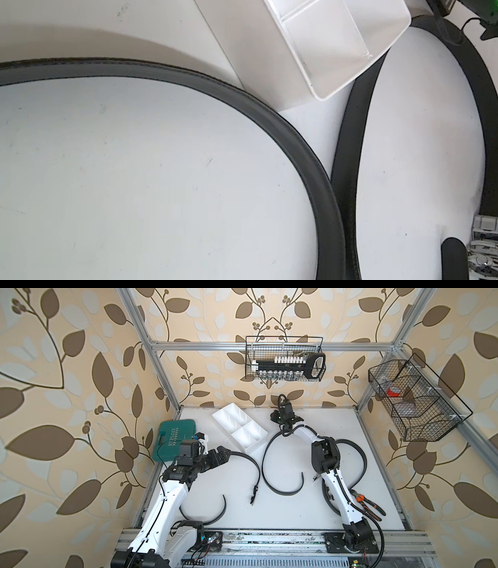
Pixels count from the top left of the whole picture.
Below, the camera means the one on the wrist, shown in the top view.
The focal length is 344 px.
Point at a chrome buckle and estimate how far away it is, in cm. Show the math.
Pixel: (487, 247)
Endpoints: (484, 279), (489, 216)
Span in the image = √((489 - 484)² + (279 - 216)²) = 63 px
Physical span ≈ 8.0 cm
Distance from the camera = focal length × physical span / span in the image = 344 × 8.0 / 63 = 43.7 cm
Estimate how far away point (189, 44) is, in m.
0.28
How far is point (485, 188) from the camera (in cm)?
51.5
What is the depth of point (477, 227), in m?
0.48
